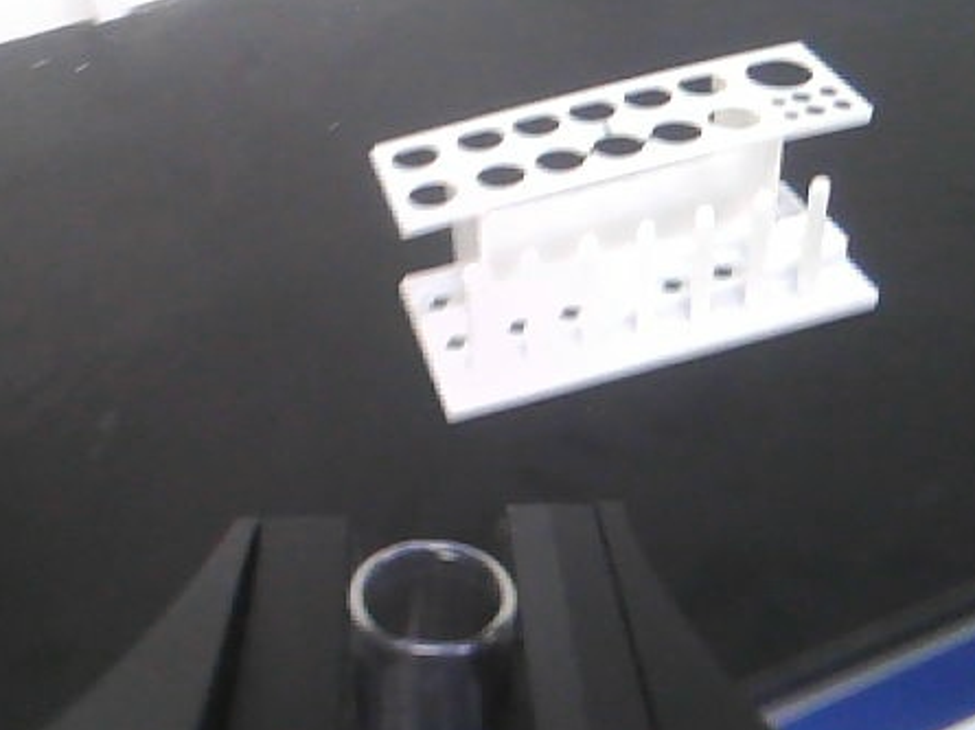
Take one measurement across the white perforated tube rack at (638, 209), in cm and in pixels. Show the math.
True size ≈ 13.8 cm
Endpoints: (606, 87), (678, 361)
Size in the image = √((678 - 606)² + (361 - 87)²) = 283 px
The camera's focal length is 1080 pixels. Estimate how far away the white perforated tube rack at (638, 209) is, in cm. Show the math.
Depth = focal length · true size / size in the image = 1080 · 13.8 / 283 = 52.7 cm
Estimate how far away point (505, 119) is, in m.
0.526
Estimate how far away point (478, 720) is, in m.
0.096
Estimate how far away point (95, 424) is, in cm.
53.8
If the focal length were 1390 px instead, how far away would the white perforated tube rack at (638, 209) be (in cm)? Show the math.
Depth = focal length · true size / size in the image = 1390 · 13.8 / 283 = 67.8 cm
